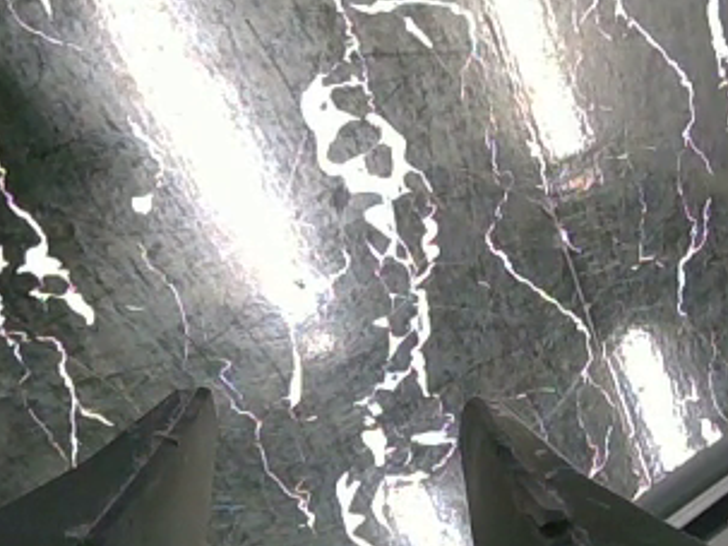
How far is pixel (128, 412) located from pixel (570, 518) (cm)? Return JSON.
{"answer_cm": 19.7}
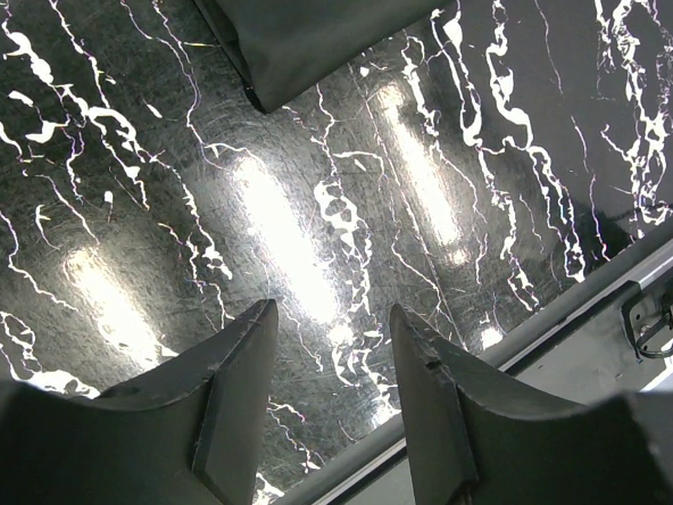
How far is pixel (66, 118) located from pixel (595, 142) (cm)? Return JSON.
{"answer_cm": 41.6}
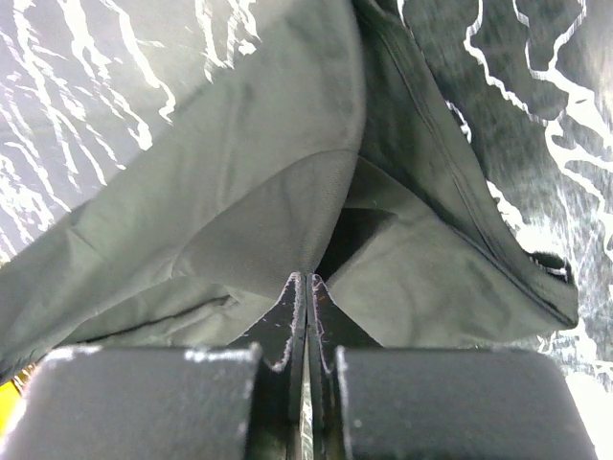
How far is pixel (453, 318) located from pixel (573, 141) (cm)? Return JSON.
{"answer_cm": 11.9}
